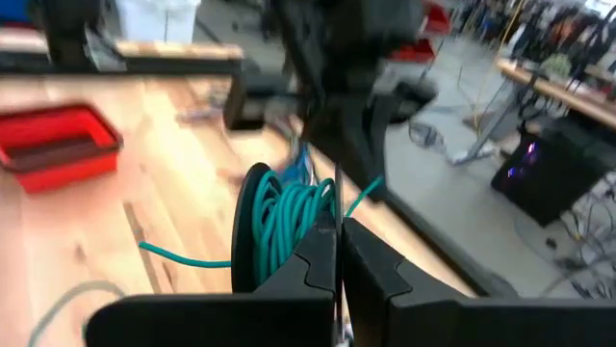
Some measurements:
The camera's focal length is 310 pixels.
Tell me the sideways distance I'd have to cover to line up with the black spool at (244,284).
Around 32 mm left.
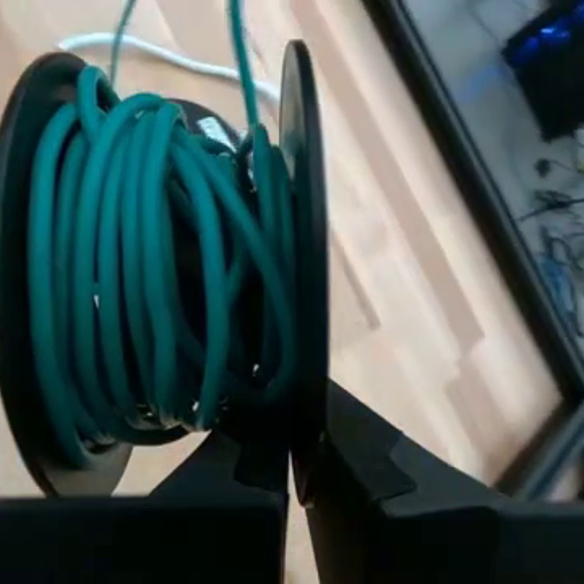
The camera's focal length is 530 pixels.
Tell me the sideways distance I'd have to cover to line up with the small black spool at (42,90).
Around 44 mm left.
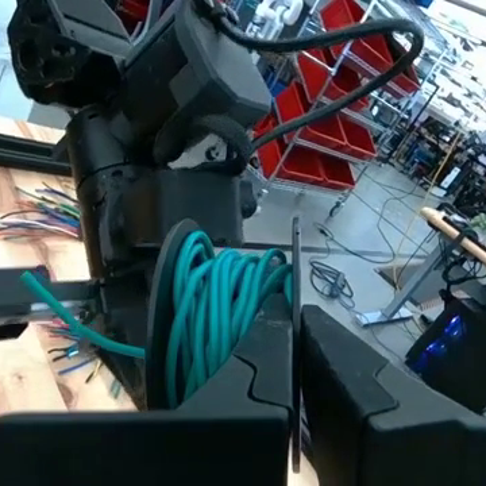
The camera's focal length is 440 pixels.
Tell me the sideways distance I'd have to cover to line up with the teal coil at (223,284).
Around 19 mm left.
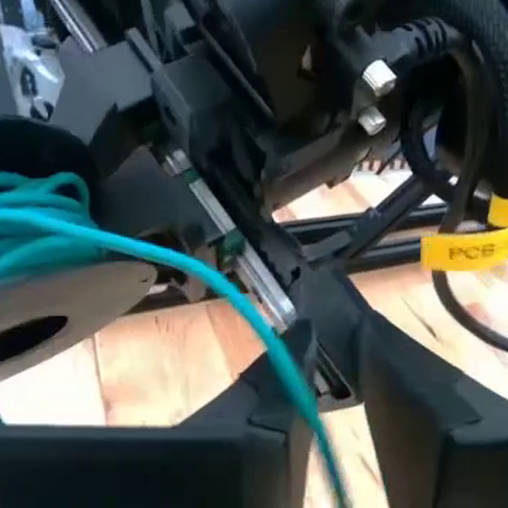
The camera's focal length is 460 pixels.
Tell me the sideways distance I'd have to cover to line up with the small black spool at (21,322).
Around 75 mm left.
